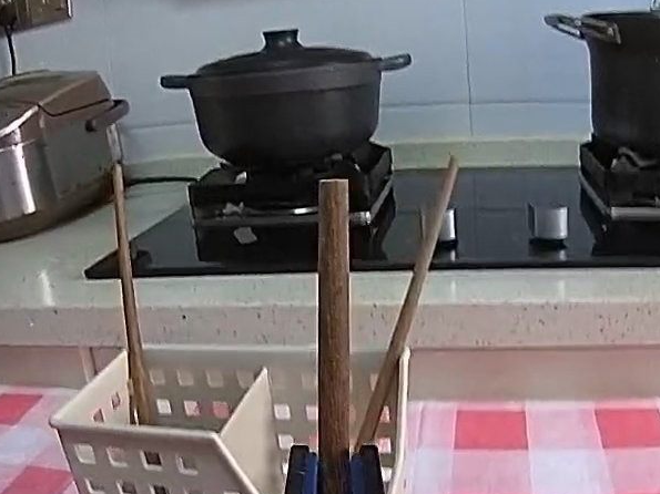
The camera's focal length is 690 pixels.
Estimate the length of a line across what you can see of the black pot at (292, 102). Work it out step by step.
True size ~ 24.7 cm
Opposite edges: (201, 137), (393, 55)
Apparent size = sqrt((393 - 201)**2 + (137 - 55)**2) = 209 px
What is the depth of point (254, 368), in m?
0.345
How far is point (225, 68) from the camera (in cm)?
74.6
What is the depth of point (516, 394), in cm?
55.1
